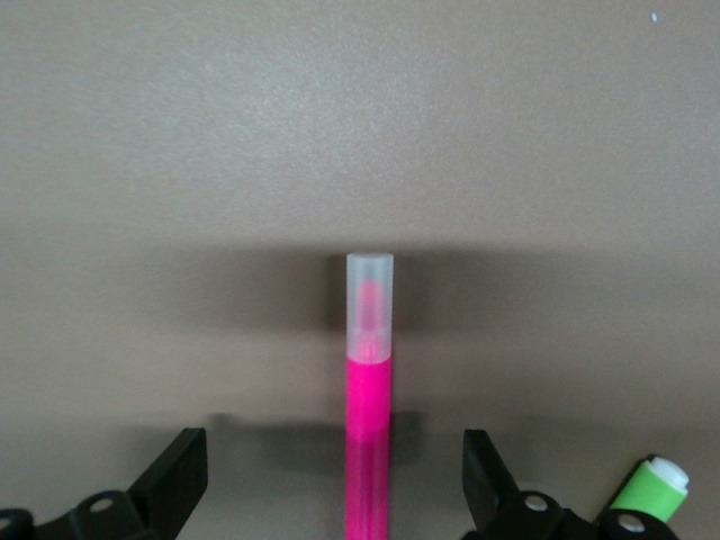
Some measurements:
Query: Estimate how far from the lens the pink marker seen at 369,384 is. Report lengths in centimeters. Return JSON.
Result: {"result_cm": 14.6}
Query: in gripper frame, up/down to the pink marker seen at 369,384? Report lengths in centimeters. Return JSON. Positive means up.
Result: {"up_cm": 2.7}
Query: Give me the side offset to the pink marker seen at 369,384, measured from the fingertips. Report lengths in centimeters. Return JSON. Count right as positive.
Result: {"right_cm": 1.2}
